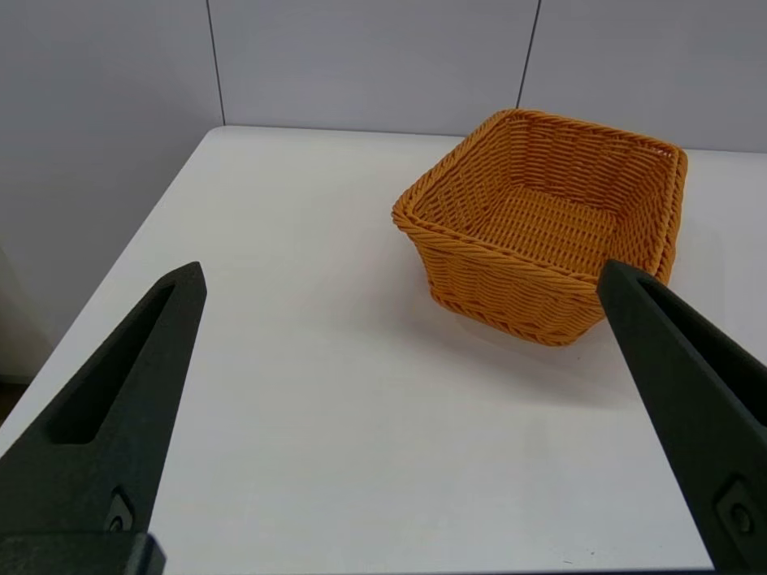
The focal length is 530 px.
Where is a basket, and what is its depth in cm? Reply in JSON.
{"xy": [548, 197], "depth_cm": 59.3}
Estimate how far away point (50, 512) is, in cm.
6.3
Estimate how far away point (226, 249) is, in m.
0.485
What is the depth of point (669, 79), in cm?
66.6
